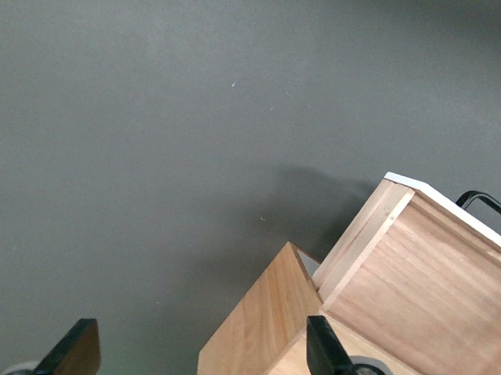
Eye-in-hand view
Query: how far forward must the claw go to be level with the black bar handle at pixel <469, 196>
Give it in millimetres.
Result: 234
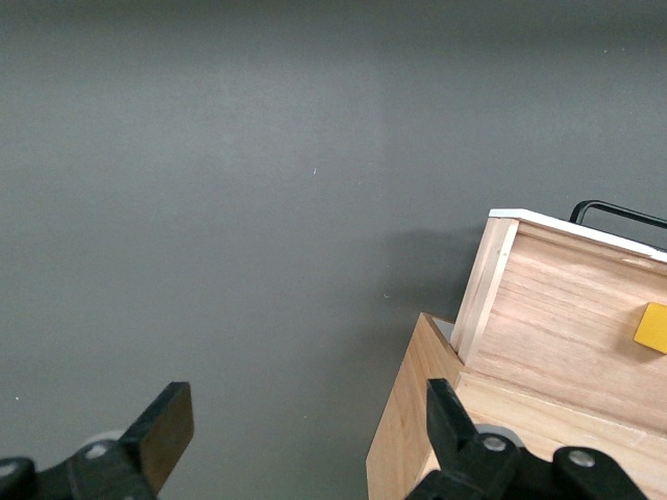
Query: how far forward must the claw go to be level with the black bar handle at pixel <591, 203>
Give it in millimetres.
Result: 262
